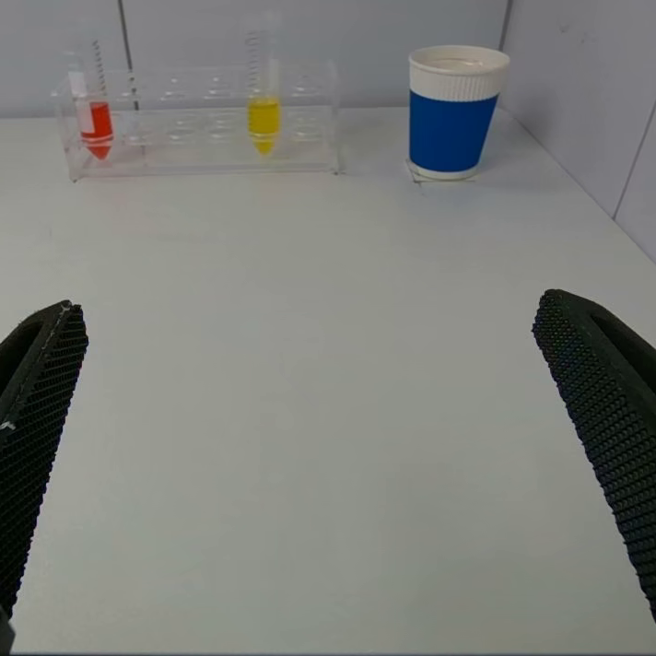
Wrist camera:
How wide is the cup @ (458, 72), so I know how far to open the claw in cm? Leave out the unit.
6.3
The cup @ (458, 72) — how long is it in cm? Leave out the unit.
10.9
